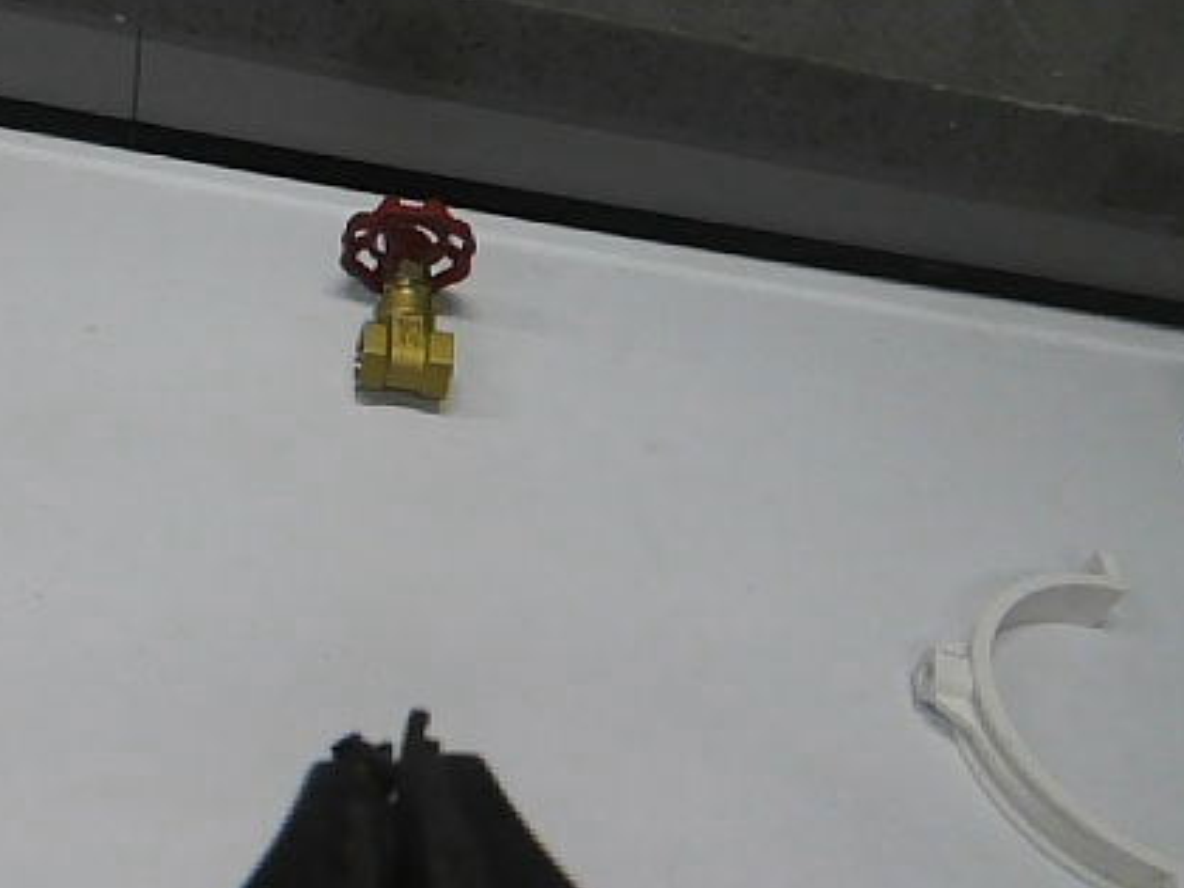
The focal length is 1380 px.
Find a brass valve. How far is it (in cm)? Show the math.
Position in the image: (407, 249)
Edges: (388, 395), (415, 200)
Size in pixels = √((415 − 388)² + (395 − 200)²) = 197 px
True size ≈ 7.5 cm
Depth = focal length × true size ÷ size in pixels = 1380 × 7.5 ÷ 197 = 52.5 cm
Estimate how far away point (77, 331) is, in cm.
49.8
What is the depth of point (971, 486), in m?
0.539
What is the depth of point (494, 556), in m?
0.467
